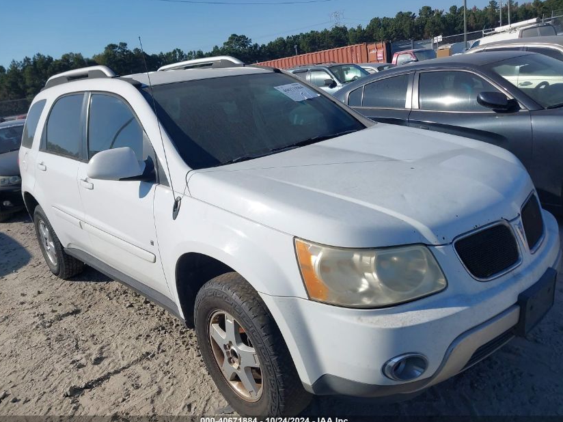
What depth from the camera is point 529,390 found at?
8.09 ft

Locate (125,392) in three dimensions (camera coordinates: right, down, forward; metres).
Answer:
(-0.93, 1.08, 2.88)

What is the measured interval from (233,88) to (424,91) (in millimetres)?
2633

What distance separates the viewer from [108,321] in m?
3.76

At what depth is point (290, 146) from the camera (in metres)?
2.98

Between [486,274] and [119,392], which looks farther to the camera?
[119,392]

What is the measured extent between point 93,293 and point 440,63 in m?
4.15

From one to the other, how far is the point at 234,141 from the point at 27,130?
2.88 meters

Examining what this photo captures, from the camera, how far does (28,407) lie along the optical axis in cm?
287

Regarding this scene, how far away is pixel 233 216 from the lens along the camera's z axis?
2204 mm

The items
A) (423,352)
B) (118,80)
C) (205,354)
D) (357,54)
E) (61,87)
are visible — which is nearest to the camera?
(423,352)

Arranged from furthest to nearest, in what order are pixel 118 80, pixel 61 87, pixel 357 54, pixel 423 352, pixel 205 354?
pixel 357 54 > pixel 61 87 > pixel 118 80 > pixel 205 354 > pixel 423 352

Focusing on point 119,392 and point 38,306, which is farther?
point 38,306

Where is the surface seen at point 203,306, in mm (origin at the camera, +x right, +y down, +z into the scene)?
(-389, 478, 2425)

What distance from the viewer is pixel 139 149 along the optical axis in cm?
290

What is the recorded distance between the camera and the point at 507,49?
6.99 metres

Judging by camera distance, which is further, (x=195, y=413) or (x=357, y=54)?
(x=357, y=54)

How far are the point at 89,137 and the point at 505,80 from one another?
12.3 feet

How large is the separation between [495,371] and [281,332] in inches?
53.7

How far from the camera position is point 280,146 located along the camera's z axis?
296 centimetres

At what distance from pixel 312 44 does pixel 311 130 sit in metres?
62.5

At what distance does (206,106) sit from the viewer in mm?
3027

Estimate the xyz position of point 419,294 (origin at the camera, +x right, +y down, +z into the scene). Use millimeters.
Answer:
(536, 324, 1879)
